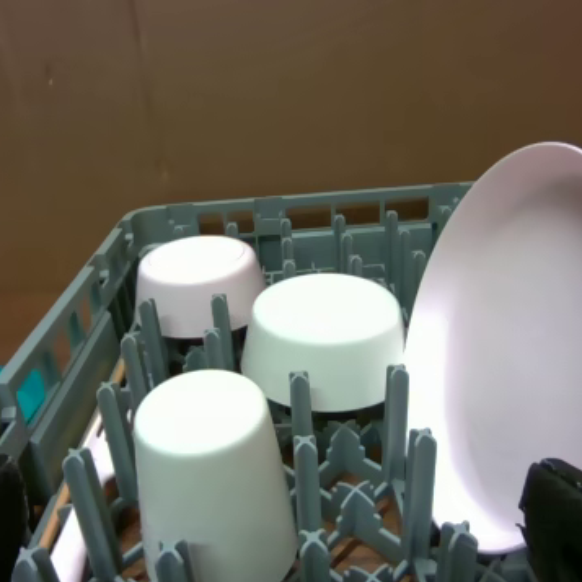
**Tell me the end-effector-frame translation to the thin wooden stick at (52, 529). (Unit: meters) Count right and down and forward as positive.**
-0.126, +0.175, +0.142

